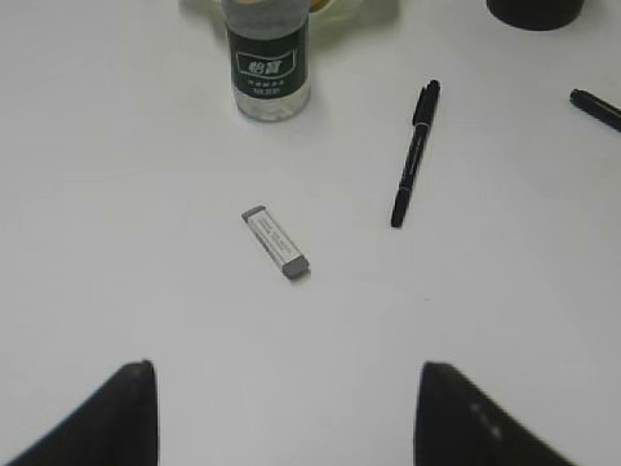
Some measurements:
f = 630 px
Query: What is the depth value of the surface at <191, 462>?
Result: Around 13.1 in.
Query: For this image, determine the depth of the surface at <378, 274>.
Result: Around 15.8 in.
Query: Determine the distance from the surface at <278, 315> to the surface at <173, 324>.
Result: Around 2.5 in.
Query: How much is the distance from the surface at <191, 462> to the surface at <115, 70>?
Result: Around 13.3 in.
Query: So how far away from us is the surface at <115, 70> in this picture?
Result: Around 20.7 in.
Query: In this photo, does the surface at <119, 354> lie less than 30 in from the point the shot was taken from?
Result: Yes.
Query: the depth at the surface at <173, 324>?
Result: Around 15.0 in.
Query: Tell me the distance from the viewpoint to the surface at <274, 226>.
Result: Around 16.2 in.
